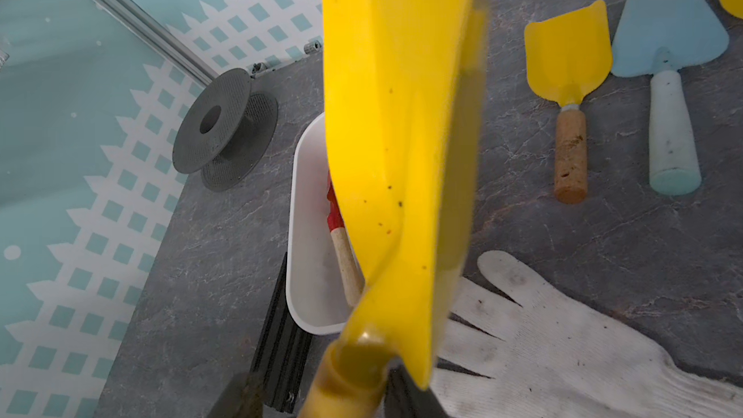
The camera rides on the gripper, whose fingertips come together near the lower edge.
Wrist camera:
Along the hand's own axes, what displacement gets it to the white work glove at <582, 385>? right: 6.9 inches, down: 5.6 inches, forward: 4.4 inches
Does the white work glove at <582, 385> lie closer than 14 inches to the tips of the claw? yes
